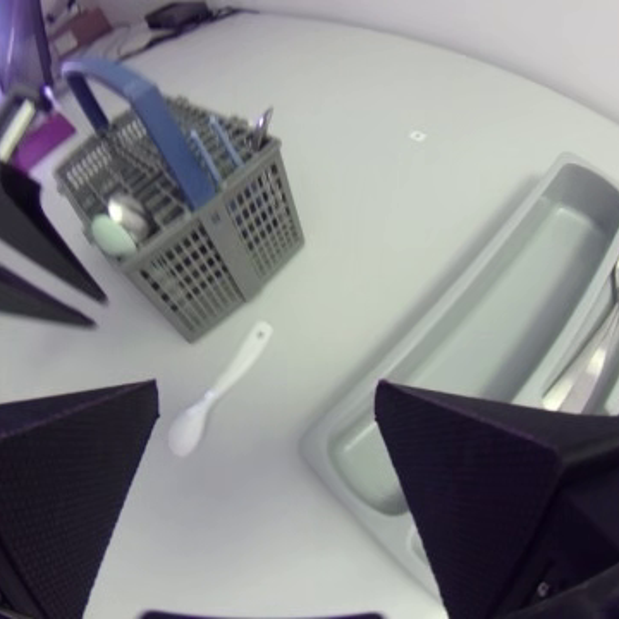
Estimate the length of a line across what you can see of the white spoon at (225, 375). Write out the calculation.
True size ≈ 13.4 cm
Opposite edges: (172, 453), (263, 321)
Size in the image = √((263 - 172)² + (453 - 321)²) = 160 px
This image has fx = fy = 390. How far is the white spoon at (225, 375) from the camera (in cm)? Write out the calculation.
Distance = focal length · true size / size in the image = 390 · 13.4 / 160 = 32.7 cm
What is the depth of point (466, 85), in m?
0.460
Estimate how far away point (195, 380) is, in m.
0.318
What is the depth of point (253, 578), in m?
0.218
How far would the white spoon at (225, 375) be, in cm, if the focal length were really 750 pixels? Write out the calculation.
Distance = focal length · true size / size in the image = 750 · 13.4 / 160 = 62.8 cm
